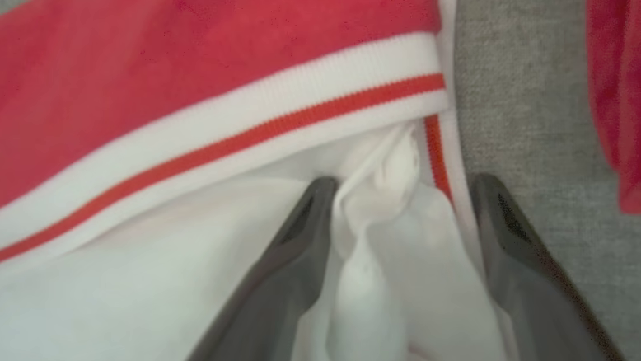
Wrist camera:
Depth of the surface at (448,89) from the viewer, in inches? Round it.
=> 3 inches
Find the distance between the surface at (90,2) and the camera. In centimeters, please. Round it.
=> 11 centimeters
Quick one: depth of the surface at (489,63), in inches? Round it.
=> 3 inches
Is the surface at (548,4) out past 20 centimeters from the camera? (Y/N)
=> N
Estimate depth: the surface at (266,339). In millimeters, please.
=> 75 millimeters
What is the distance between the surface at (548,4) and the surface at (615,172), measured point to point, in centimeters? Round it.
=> 4 centimeters
